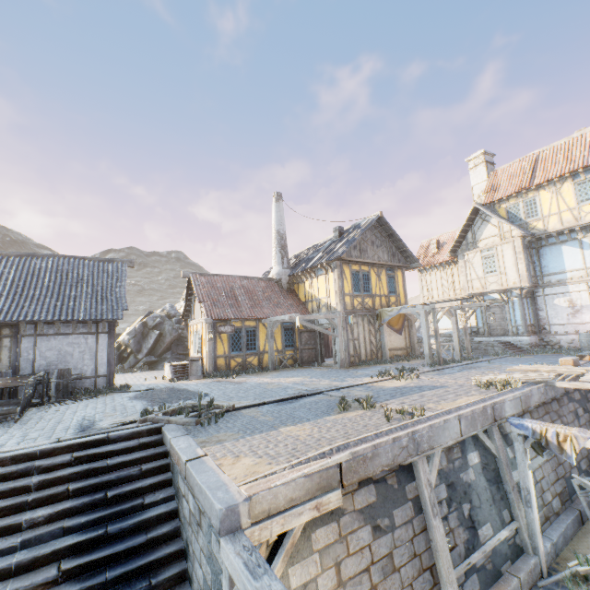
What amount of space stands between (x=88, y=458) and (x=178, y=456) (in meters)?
2.09

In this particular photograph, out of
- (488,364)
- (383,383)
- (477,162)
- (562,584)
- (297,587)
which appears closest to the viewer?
(297,587)

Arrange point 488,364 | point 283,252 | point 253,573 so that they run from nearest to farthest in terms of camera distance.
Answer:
point 253,573 → point 488,364 → point 283,252

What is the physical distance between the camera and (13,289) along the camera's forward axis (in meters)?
11.4

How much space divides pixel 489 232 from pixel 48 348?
2501 cm

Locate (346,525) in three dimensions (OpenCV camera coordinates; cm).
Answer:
(75, 341, 435)

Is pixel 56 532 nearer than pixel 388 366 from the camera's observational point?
Yes

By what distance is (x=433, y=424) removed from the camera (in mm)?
5602

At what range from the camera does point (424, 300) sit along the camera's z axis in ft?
83.6

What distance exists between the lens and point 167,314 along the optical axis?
23938 millimetres

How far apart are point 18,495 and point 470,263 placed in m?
23.8

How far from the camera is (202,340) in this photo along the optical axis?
16.1m

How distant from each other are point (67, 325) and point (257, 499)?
479 inches

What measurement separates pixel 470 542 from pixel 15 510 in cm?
793

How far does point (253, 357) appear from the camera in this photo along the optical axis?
1636 cm

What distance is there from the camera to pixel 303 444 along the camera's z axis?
204 inches

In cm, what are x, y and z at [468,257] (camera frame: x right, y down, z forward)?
(1230, -264, 2088)

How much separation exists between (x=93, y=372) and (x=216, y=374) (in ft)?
16.9

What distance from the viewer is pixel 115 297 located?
1288 centimetres

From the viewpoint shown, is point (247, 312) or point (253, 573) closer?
point (253, 573)

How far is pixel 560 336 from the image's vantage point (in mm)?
17125

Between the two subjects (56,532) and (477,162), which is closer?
(56,532)

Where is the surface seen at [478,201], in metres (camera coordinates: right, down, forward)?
(13.94, -7.09, 22.36)
